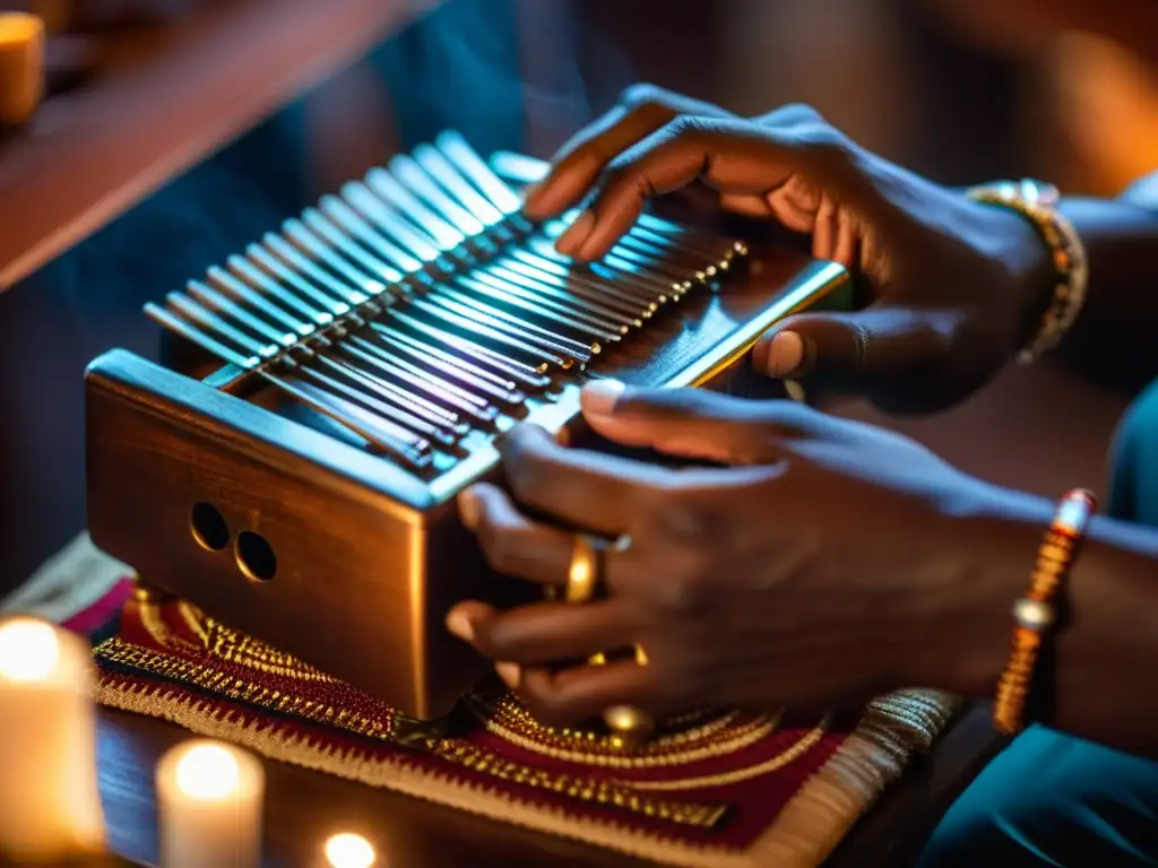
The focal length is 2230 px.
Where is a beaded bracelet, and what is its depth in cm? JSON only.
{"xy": [1040, 607], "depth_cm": 55.1}
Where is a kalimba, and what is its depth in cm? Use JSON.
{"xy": [392, 405], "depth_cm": 59.9}
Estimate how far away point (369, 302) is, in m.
0.642
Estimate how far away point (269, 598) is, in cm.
59.1
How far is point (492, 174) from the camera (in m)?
0.724
